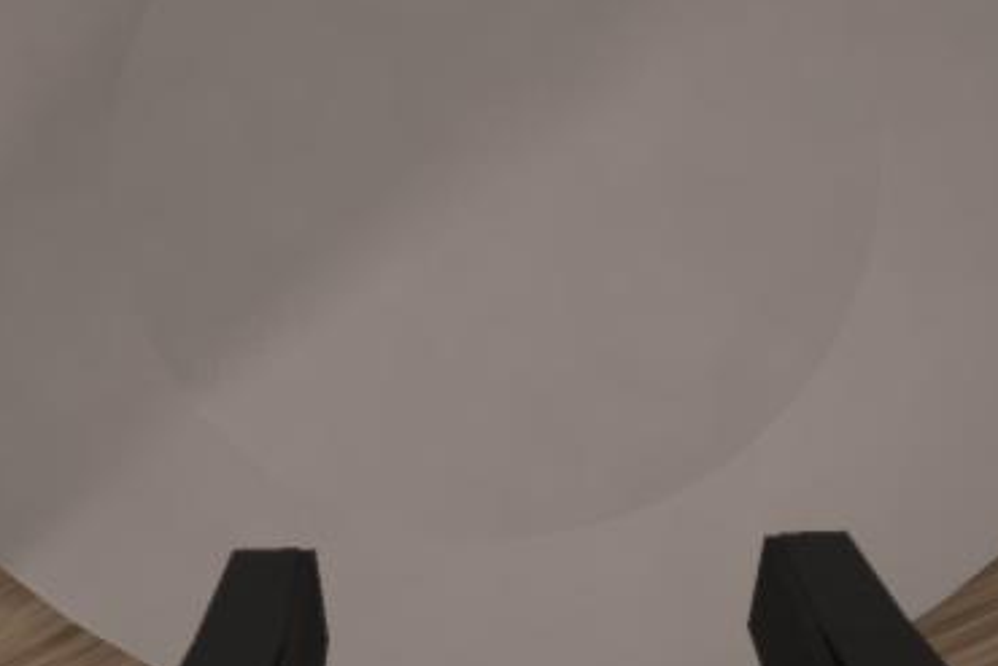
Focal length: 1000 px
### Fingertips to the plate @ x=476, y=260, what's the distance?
Approx. 8.5 cm.

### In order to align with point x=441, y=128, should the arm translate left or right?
Left.

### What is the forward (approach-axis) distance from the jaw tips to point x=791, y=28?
Approx. 8.4 cm.

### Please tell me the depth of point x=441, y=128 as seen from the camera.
Approx. 18.9 cm.

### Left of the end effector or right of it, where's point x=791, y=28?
Right.

